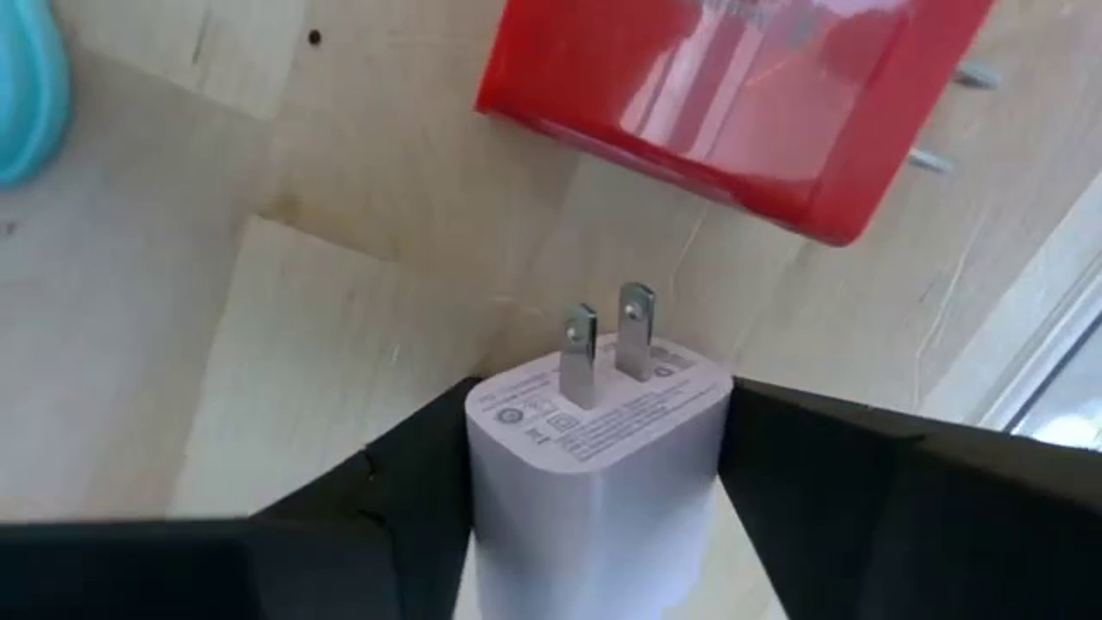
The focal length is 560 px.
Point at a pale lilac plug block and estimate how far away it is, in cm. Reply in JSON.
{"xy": [593, 465], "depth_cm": 7.6}
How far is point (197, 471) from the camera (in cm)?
10.5
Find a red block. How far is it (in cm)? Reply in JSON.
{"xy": [741, 104], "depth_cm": 6.6}
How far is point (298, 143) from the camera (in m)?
0.085
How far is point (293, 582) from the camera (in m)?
0.041
